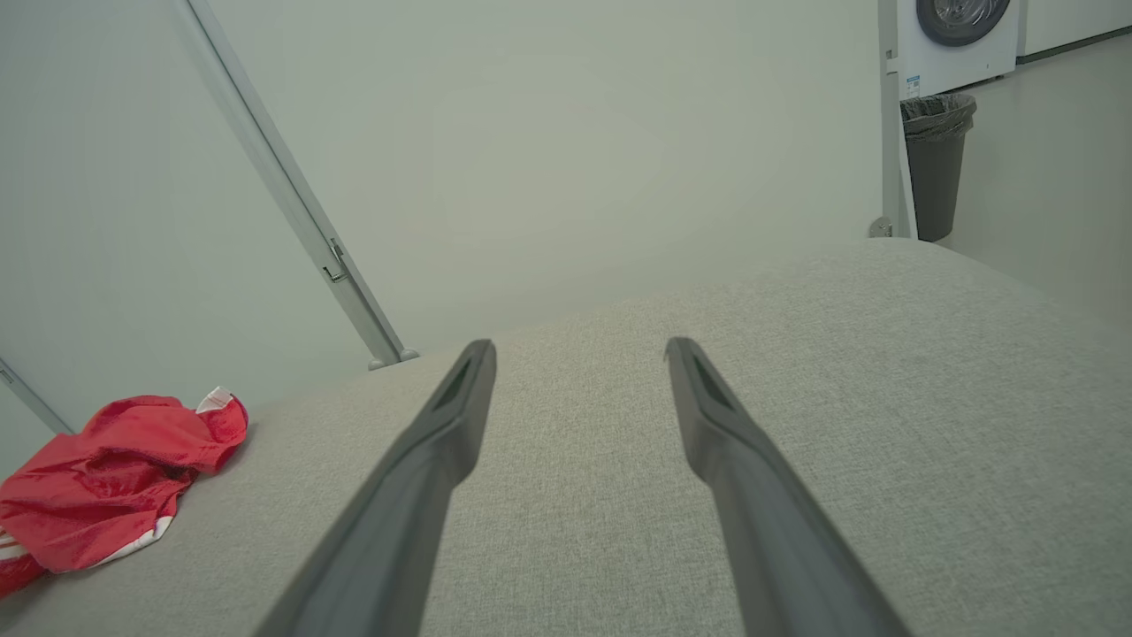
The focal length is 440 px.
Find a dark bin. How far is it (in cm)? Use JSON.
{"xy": [937, 116], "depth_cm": 85.8}
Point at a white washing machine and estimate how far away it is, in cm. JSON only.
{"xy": [957, 32], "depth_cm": 180.5}
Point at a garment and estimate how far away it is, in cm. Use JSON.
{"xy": [88, 501], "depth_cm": 35.3}
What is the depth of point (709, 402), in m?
0.09
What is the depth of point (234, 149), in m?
0.69
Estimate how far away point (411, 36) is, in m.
0.61
